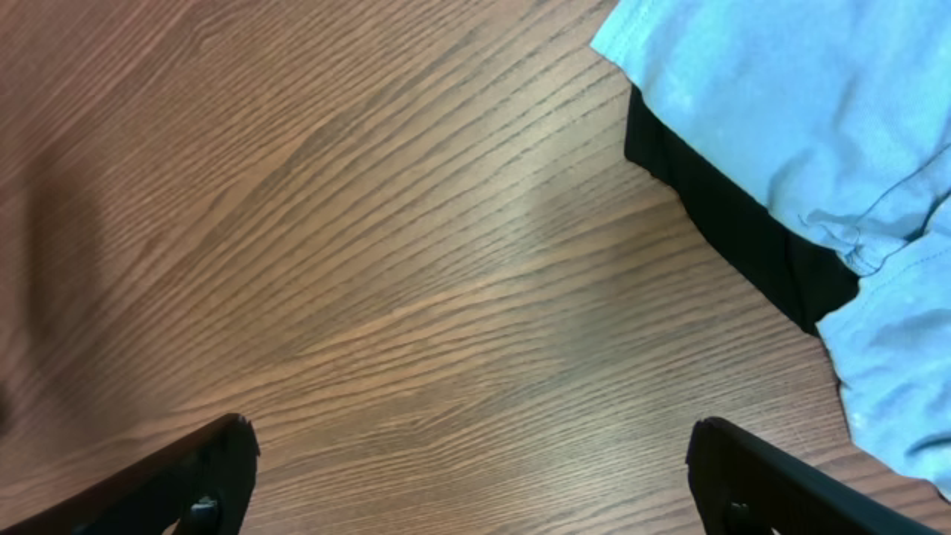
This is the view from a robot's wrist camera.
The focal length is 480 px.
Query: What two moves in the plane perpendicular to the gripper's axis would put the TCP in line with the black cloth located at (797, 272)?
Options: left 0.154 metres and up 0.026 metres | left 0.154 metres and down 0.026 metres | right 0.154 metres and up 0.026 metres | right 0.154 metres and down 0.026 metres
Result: right 0.154 metres and down 0.026 metres
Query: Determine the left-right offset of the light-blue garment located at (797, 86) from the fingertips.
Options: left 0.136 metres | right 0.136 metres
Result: right 0.136 metres
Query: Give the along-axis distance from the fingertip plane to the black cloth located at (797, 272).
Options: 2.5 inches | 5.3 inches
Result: 5.3 inches
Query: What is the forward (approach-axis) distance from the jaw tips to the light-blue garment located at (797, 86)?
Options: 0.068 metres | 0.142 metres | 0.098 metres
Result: 0.142 metres
